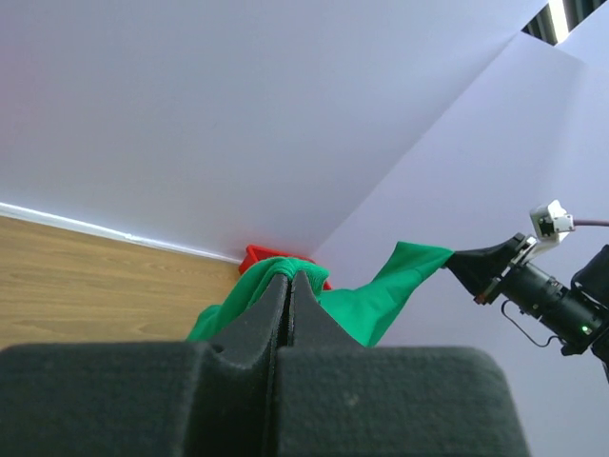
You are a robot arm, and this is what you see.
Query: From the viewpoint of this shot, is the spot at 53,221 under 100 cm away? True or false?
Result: true
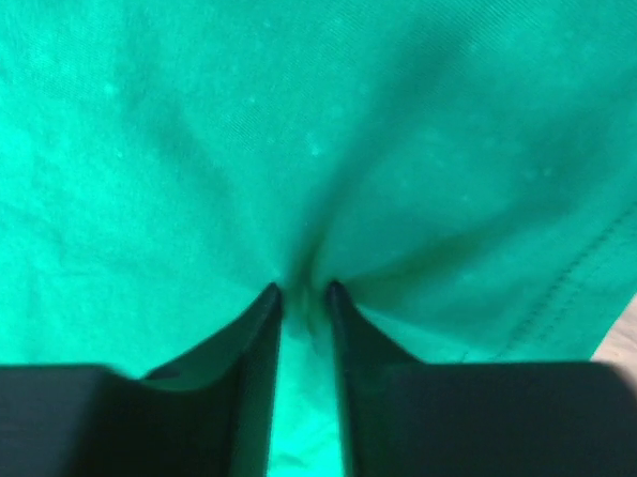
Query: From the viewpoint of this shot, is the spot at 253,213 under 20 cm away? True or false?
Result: true
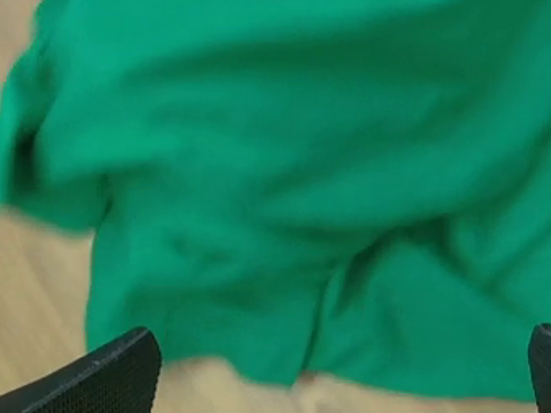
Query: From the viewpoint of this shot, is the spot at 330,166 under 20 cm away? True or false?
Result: false
